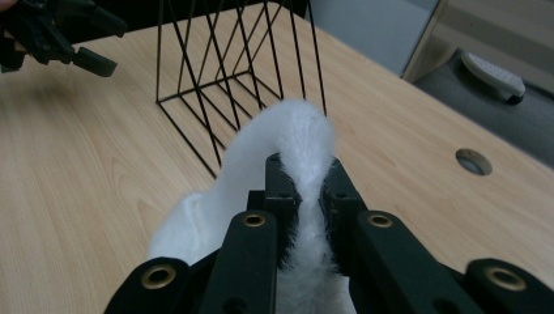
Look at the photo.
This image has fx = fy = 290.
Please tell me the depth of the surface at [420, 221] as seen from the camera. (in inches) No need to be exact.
13 inches
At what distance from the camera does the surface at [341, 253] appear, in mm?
82 millimeters
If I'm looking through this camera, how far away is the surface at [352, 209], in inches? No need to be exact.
3 inches
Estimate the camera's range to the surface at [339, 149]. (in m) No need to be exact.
0.38 meters
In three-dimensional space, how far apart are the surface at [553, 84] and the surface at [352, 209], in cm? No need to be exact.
145 centimeters
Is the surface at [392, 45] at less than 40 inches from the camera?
no
